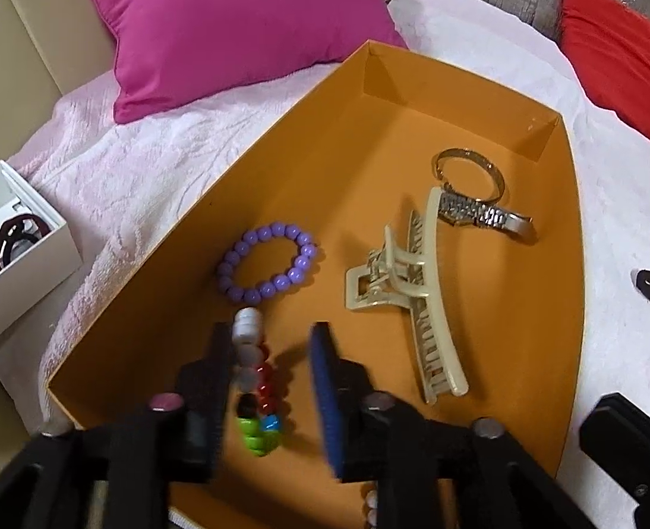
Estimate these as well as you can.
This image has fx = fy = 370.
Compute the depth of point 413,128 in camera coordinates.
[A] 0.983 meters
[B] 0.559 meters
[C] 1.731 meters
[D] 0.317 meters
[D] 0.317 meters
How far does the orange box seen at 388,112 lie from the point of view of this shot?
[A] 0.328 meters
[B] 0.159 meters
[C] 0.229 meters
[A] 0.328 meters
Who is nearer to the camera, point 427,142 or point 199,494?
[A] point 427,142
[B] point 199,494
[B] point 199,494
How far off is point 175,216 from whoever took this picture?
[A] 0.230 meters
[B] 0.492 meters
[A] 0.230 meters
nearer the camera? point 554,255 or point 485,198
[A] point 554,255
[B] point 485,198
[A] point 554,255
